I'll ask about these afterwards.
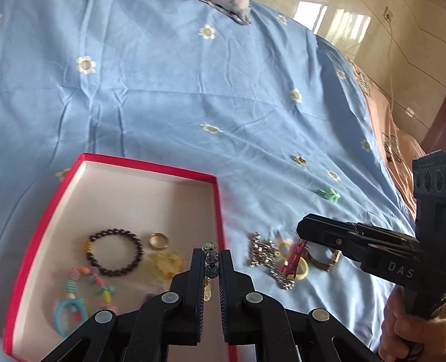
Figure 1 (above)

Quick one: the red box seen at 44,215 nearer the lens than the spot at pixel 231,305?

no

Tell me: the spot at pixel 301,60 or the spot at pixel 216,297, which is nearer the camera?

Going with the spot at pixel 216,297.

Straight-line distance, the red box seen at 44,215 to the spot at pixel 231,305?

I get 22.5 centimeters.

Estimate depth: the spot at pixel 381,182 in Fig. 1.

About 62.2 centimeters.

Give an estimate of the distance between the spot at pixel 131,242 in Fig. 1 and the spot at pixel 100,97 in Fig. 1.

About 34.7 centimeters, straight-line.

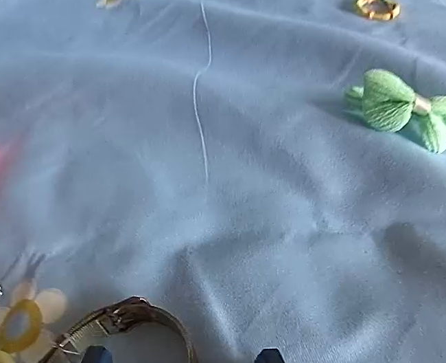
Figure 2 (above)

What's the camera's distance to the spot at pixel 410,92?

It's 15.0 centimeters away.

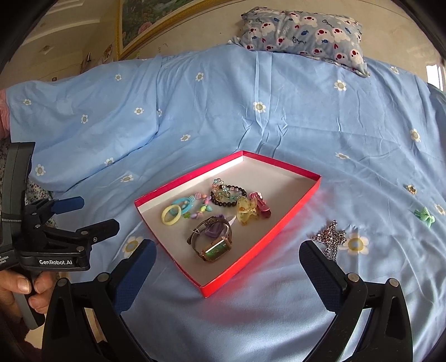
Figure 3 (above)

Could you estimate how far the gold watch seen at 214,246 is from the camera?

It's about 18.9 centimeters away.

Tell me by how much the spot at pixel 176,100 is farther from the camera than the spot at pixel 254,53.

20.5 centimeters, approximately.

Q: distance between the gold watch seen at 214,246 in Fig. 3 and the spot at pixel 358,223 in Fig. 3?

I get 22.3 centimeters.

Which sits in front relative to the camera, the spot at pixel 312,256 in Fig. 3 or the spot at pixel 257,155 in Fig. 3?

The spot at pixel 312,256 in Fig. 3 is in front.

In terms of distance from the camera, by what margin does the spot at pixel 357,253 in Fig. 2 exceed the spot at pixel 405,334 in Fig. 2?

Around 2.7 centimeters, I think.

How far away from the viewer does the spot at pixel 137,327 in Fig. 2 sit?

I'd say 14.3 centimeters.

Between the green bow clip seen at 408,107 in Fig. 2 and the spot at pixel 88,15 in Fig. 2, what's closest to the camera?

The green bow clip seen at 408,107 in Fig. 2 is closer to the camera.

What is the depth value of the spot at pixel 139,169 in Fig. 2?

I'd say 19.7 centimeters.

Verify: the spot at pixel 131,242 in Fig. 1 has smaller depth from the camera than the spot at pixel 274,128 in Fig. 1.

yes

